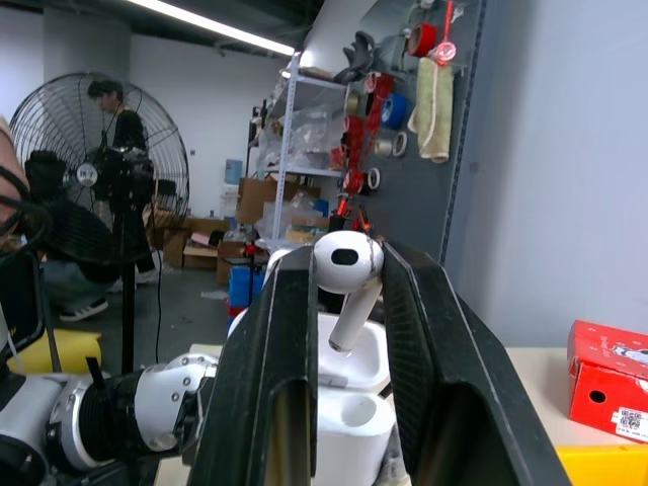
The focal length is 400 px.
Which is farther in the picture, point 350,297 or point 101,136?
point 101,136

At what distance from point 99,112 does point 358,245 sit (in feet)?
3.194

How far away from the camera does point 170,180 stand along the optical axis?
102.4 cm

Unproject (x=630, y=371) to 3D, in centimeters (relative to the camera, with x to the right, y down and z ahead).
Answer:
(40.6, 17.3, 51.8)

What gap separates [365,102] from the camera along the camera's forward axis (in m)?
1.222

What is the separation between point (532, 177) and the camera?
1025 millimetres

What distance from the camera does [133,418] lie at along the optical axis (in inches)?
10.78

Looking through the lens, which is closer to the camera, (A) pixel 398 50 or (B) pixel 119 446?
(B) pixel 119 446

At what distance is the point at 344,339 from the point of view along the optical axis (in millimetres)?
153

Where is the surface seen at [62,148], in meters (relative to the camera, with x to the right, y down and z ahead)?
(-0.557, -0.197, 0.864)

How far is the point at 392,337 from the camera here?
3.13 inches

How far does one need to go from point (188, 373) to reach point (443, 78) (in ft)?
2.712

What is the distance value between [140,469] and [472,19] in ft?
3.131

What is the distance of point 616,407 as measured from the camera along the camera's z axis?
0.518 m

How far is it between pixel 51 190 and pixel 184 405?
2.622 ft

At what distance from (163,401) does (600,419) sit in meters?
0.558

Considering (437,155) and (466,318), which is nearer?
(466,318)

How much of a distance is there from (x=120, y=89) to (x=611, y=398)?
3.552 feet

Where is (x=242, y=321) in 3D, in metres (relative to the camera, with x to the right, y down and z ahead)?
(-0.013, 0.014, 0.070)

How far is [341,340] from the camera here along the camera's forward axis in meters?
0.155

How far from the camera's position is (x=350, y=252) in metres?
0.096

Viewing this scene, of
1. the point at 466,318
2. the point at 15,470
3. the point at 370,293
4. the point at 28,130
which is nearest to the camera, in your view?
the point at 466,318

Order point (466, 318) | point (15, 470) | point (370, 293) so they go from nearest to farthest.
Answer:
point (466, 318) < point (370, 293) < point (15, 470)
